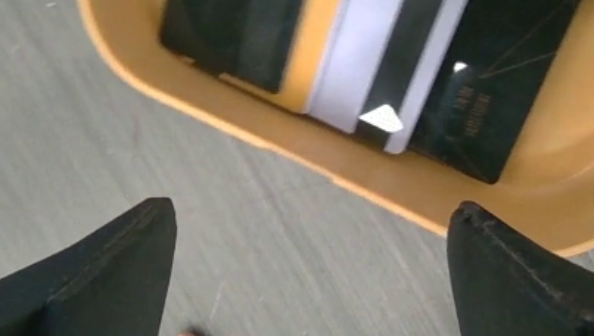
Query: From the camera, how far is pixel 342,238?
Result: About 9.9 inches
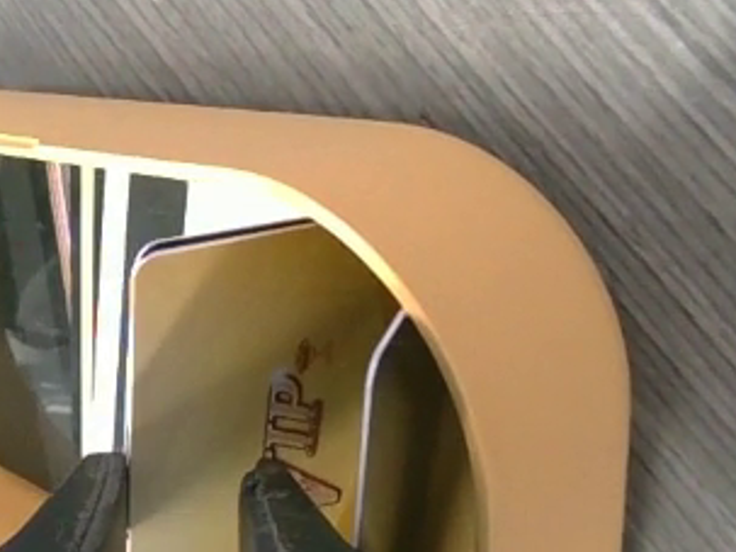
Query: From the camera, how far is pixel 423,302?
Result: About 4.7 inches
